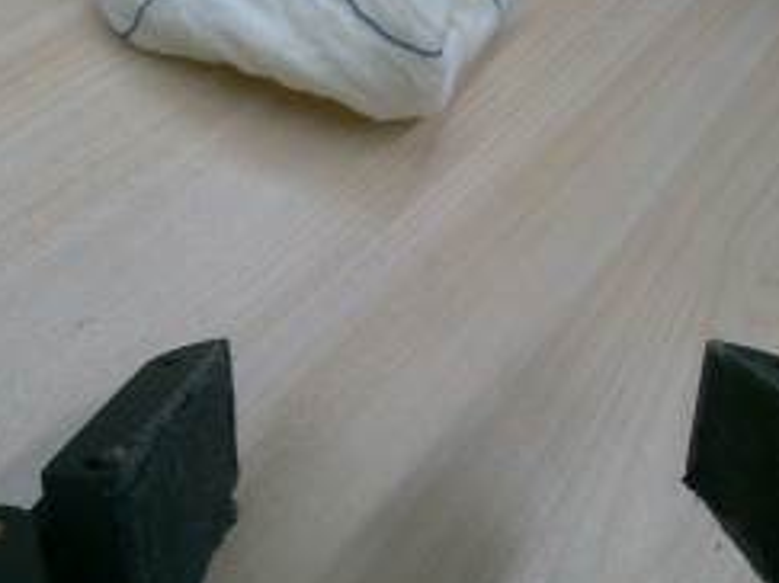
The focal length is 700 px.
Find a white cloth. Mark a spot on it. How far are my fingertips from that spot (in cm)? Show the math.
Where the fingertips would meet: pixel (463, 389), depth ≈ 11.4 cm
White cloth: pixel (363, 30), depth ≈ 13.1 cm
Ahead = object depth − fingertip depth = 13.1 − 11.4 = 1.7 cm
Right of the fingertips ≈ -1.7 cm
Down from the fingertips ≈ -6.6 cm
Straight-line distance = √(ahead² + right² + down²) = √(1.7² + (-1.7)² + (-6.6)²) = 7.0 cm
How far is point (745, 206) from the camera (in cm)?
18.5
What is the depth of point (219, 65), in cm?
15.1
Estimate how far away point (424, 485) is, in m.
0.126
